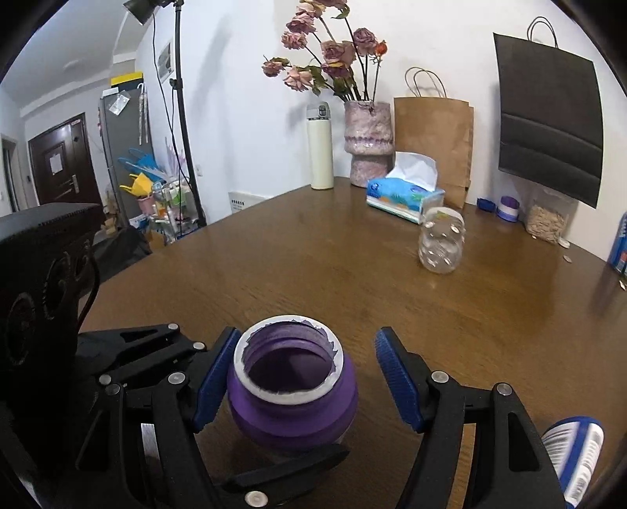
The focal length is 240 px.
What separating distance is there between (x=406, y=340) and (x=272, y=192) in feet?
3.186

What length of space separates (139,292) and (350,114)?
0.595 m

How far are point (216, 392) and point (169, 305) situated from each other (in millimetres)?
235

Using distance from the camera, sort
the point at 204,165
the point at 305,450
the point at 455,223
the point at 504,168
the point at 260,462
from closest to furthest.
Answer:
the point at 305,450 → the point at 260,462 → the point at 455,223 → the point at 504,168 → the point at 204,165

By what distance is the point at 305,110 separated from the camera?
0.725 meters

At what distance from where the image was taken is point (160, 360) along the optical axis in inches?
4.01

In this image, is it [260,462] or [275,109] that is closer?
[260,462]

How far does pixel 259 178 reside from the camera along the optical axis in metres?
1.064

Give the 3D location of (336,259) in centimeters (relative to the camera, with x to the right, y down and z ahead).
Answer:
(3.7, -1.0, 32.5)

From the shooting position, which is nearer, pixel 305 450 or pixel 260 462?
pixel 305 450

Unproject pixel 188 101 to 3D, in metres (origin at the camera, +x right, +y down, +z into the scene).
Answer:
(-0.800, -1.089, 1.167)

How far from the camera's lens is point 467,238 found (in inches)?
13.94

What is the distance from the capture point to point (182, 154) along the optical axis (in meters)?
1.537

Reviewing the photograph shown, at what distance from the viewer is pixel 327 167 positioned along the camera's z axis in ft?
1.918

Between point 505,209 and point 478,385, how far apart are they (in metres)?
0.486

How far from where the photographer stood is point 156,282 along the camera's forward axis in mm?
307

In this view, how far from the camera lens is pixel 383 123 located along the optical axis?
504mm

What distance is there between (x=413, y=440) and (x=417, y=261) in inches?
9.27

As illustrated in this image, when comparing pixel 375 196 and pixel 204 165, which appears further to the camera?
pixel 204 165

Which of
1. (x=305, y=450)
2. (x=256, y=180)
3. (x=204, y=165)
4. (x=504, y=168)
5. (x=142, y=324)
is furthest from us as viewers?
(x=204, y=165)

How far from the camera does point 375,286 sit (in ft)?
0.889

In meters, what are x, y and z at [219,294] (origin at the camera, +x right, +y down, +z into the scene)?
(-0.109, 0.034, 0.278)

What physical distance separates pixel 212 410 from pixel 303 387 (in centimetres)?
5.3
